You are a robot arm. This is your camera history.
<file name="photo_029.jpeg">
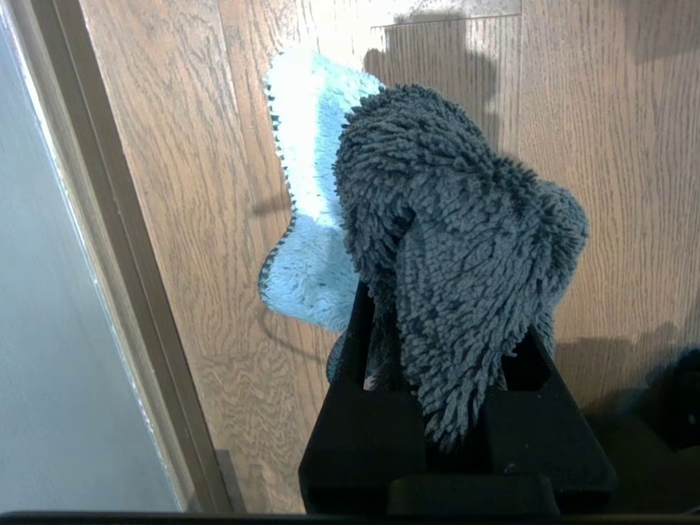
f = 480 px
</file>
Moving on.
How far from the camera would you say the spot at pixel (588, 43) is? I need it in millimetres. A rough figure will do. around 415 millimetres
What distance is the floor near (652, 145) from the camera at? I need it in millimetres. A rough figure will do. around 443 millimetres
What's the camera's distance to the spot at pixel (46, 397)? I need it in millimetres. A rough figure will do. around 433 millimetres
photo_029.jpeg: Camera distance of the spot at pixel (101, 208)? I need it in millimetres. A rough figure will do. around 480 millimetres
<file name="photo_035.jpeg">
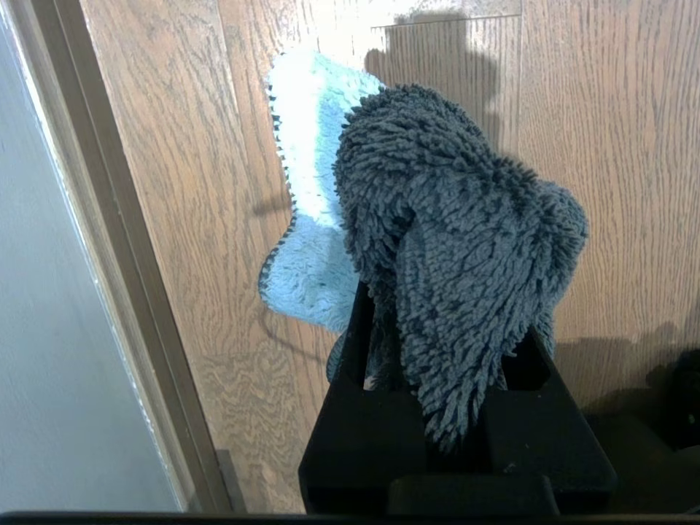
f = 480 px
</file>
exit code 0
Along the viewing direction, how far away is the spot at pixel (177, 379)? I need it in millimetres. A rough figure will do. around 599 millimetres
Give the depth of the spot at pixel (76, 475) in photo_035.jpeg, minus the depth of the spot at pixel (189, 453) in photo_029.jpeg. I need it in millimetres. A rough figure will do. -164 millimetres
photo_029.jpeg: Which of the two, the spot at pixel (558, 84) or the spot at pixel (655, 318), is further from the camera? the spot at pixel (655, 318)
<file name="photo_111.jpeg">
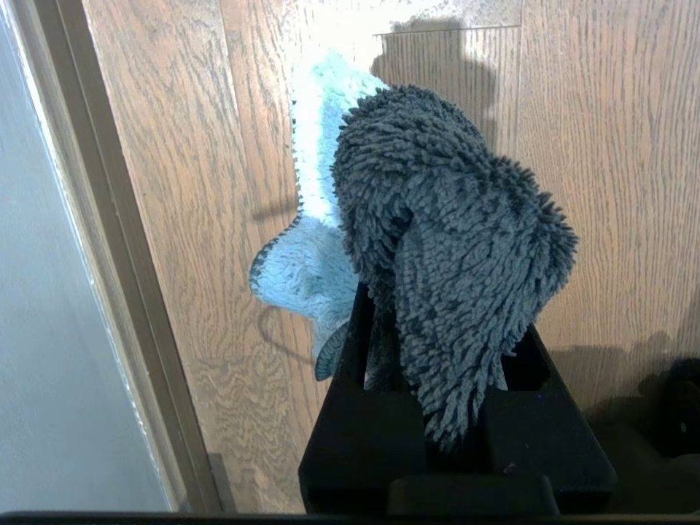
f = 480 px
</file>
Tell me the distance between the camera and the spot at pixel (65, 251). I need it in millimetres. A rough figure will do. around 462 millimetres
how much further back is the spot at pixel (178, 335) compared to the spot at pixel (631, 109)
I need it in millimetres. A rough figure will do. around 167 millimetres
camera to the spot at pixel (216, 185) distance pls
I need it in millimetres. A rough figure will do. around 516 millimetres
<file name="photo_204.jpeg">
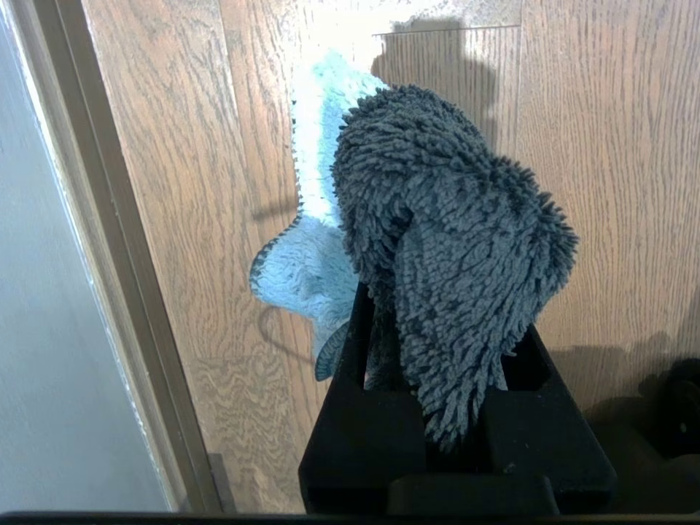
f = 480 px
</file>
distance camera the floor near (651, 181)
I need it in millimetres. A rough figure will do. around 458 millimetres
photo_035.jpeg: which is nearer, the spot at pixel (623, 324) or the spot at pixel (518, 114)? the spot at pixel (518, 114)
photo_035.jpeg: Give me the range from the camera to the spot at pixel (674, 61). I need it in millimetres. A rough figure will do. around 411 millimetres
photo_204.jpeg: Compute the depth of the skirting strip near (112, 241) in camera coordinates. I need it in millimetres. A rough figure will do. around 498 millimetres
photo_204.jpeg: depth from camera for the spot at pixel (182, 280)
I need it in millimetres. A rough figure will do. around 567 millimetres
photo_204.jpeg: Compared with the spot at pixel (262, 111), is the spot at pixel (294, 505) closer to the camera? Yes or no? no
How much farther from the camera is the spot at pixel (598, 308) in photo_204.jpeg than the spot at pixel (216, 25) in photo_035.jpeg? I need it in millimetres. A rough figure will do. 68 millimetres
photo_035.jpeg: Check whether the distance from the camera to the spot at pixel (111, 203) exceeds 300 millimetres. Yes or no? yes
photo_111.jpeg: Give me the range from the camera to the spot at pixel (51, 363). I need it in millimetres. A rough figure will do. around 444 millimetres
